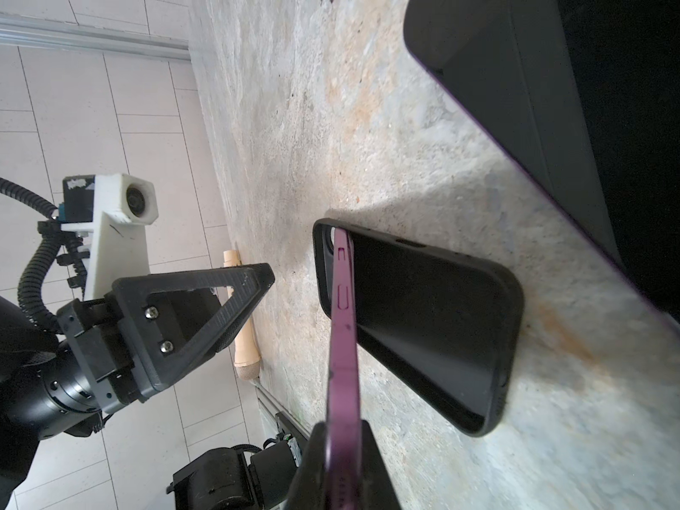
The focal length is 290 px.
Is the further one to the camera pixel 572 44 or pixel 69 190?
pixel 69 190

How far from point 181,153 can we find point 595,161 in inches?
29.69

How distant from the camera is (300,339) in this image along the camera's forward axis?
32.3cm

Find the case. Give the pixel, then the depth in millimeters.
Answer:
(427, 326), 141 millimeters

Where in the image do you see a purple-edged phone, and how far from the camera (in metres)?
(342,330), 0.091 metres

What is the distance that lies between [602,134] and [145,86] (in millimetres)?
825

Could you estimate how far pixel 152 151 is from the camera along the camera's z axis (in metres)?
0.640

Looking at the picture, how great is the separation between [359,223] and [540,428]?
0.425ft

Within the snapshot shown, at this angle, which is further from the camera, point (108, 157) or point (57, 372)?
point (108, 157)

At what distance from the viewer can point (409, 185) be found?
14.4 cm

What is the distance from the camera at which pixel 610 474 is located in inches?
3.40

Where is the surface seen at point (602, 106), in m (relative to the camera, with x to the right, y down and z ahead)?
(0.063, -0.033, 0.073)

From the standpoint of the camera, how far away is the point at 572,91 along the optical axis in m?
0.078

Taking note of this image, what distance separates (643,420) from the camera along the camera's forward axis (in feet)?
0.258

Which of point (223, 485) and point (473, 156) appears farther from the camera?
point (223, 485)

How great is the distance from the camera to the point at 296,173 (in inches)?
10.24

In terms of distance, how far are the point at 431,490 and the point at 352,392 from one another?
0.461ft

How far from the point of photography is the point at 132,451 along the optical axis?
20.90 inches

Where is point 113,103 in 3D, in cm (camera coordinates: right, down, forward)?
(-47.8, -29.8, 61.8)
